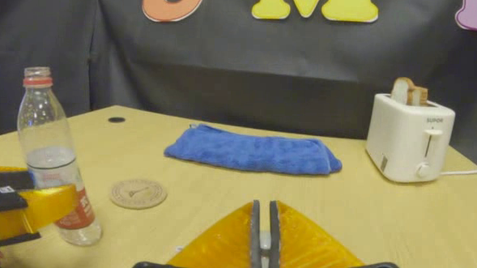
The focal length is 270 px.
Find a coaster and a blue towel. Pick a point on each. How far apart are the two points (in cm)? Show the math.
Coaster: pixel (138, 193), depth ≈ 35.7 cm
Blue towel: pixel (206, 145), depth ≈ 54.6 cm
Gap across the image ≈ 9.5 cm
Depth gap = 54.6 - 35.7 = 18.9 cm
Total distance = √(gap across the image² + depth gap²) = √(9.5² + 18.9²) = 21.2 cm
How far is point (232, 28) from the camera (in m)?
0.809
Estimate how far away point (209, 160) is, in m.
0.503
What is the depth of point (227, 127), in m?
0.807
